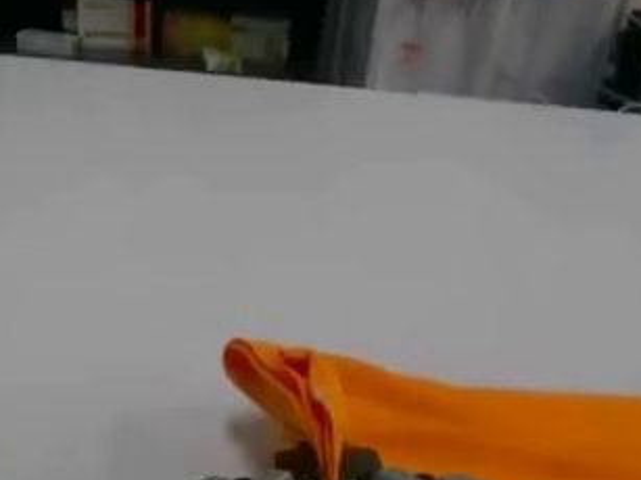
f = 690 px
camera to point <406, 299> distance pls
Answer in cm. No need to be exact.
35 cm

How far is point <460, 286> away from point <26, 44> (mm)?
1518 mm

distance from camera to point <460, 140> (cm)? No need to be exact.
55 cm

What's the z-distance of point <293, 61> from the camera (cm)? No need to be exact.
180 cm

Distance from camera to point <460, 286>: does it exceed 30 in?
no

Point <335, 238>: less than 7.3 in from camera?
no

